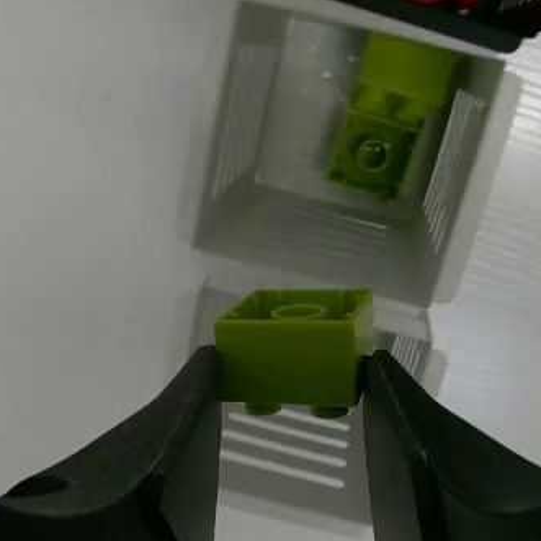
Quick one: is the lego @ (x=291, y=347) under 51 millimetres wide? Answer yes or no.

Yes

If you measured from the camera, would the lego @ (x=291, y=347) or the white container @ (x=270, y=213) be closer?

lego

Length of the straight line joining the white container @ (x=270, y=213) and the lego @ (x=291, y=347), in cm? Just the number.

12.5

